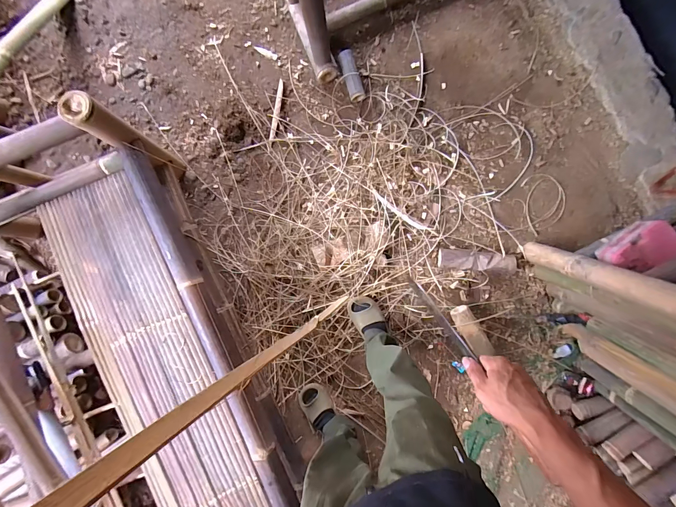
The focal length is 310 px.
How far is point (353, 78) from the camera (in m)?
1.174
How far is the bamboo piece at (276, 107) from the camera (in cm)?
123.4
